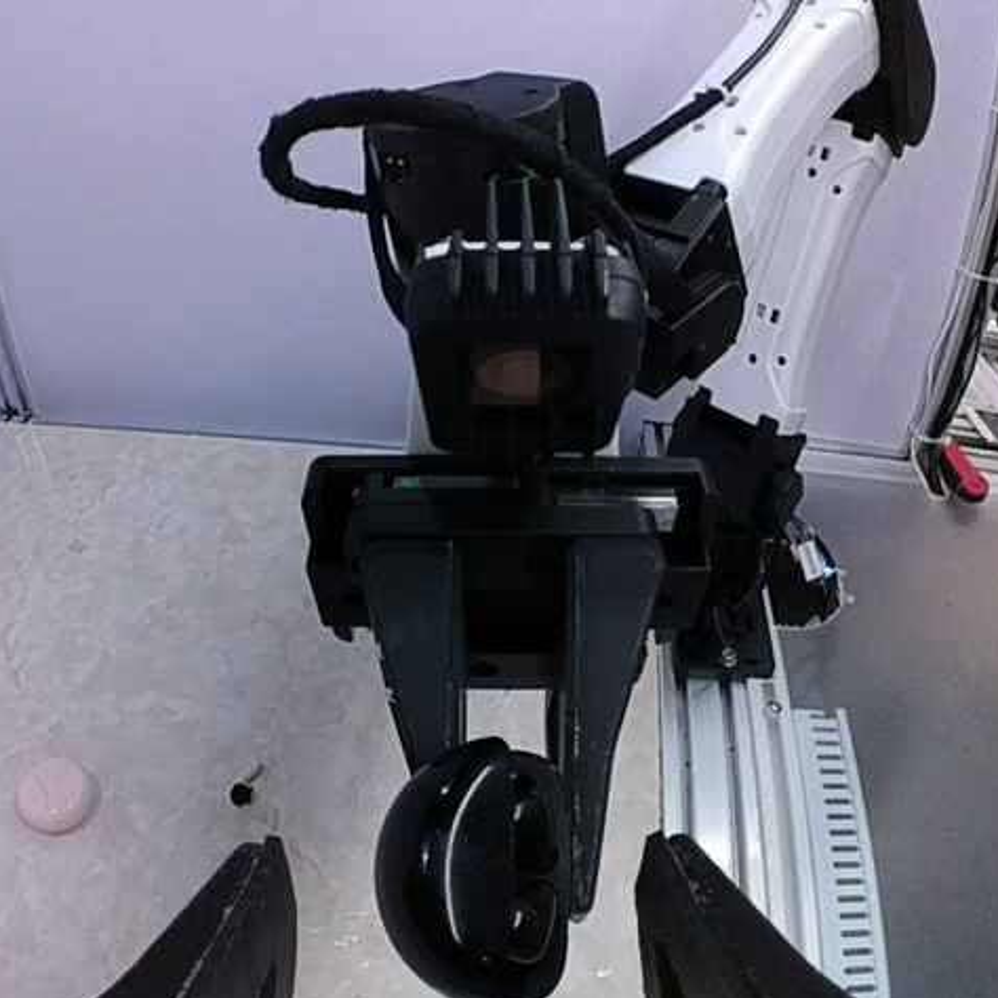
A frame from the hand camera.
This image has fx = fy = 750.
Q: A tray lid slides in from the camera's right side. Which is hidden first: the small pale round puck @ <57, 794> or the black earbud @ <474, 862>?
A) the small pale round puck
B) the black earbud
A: B)
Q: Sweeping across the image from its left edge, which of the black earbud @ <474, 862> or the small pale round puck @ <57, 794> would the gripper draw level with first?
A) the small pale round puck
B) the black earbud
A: A)
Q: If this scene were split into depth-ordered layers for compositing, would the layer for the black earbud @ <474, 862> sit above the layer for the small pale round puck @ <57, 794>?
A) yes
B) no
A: A)
